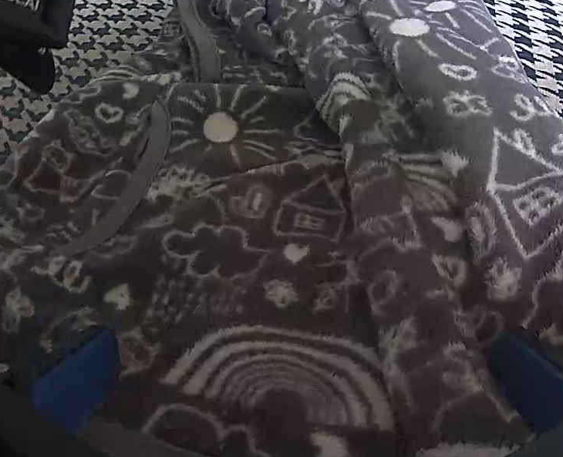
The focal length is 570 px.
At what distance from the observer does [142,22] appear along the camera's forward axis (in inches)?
15.40

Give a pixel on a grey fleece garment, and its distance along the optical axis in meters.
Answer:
[300, 203], 0.213 meters

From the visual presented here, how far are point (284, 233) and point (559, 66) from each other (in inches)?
9.46

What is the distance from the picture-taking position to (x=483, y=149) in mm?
175

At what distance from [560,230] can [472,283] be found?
0.094 ft

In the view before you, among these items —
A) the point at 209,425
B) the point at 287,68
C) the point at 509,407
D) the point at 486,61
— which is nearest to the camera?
the point at 509,407

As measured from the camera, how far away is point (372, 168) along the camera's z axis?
7.82 inches

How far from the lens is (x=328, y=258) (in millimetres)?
185

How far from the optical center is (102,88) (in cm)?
27.2

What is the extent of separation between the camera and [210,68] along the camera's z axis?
0.28m

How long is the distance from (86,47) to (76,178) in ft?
0.58

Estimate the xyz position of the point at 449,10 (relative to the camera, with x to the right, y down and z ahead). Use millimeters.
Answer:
(89, -115, 280)

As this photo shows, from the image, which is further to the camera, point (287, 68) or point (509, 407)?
point (287, 68)

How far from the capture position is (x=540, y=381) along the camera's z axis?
101 mm

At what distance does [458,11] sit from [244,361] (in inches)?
8.66

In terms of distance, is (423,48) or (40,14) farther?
(423,48)

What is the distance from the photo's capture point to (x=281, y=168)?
0.749 ft

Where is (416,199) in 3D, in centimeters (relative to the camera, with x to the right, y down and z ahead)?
(4.4, -0.9, 18.2)
